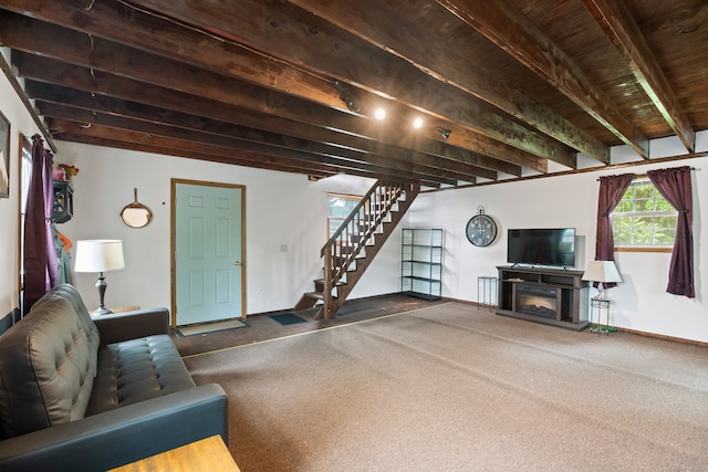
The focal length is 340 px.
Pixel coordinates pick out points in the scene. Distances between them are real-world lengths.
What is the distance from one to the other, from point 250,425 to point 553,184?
536cm

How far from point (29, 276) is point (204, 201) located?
267 cm

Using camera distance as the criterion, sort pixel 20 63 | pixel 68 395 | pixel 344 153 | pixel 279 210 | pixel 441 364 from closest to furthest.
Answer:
pixel 68 395 < pixel 20 63 < pixel 441 364 < pixel 344 153 < pixel 279 210

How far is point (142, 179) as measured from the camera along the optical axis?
4.47m

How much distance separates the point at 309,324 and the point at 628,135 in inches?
180

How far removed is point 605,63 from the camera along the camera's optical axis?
8.05 ft

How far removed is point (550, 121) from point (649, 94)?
29.9 inches

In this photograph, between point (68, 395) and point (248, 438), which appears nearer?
point (68, 395)

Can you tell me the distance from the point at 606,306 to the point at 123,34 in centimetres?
601

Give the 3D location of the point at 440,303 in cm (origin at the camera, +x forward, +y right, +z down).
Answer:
(649, 168, 130)

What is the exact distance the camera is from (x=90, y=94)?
9.01 feet

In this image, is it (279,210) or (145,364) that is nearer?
(145,364)

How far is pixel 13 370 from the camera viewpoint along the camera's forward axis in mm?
1267

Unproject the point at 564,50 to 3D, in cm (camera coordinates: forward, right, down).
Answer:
(229, 144, -127)

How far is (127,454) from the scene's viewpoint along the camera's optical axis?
1345 millimetres

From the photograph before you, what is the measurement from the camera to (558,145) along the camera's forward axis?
4.54m

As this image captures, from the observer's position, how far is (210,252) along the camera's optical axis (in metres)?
5.03

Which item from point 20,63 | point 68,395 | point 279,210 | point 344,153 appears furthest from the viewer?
point 279,210

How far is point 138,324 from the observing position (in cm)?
295

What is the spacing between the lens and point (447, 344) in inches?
161

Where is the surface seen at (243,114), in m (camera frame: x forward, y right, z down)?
(3.02, -0.99, -1.09)

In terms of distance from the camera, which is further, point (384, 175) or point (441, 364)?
point (384, 175)

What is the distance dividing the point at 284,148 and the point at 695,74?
386 centimetres
